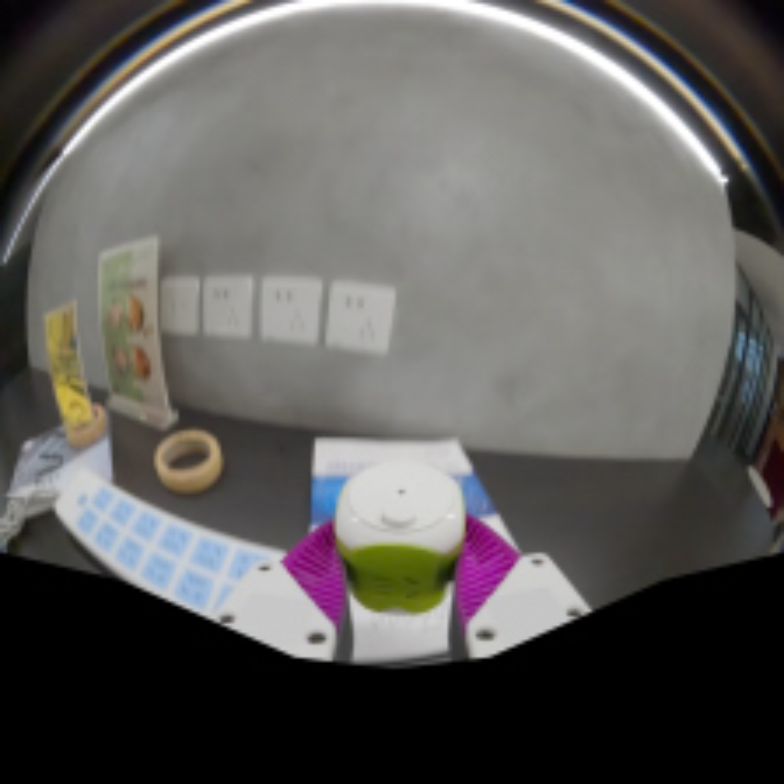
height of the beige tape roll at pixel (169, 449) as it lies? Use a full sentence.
The beige tape roll at pixel (169, 449) rises 26 mm from the work surface.
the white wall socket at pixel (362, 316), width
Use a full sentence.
The width across the white wall socket at pixel (362, 316) works out to 85 mm.
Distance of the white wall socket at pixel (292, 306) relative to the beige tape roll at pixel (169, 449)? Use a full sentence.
Taking depth into account, the beige tape roll at pixel (169, 449) and the white wall socket at pixel (292, 306) are 270 mm apart.
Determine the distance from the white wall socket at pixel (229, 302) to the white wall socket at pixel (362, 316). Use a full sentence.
distance from the white wall socket at pixel (229, 302) to the white wall socket at pixel (362, 316) is roughly 202 mm
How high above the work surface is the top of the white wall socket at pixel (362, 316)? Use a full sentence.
The top of the white wall socket at pixel (362, 316) is 223 mm above the work surface.
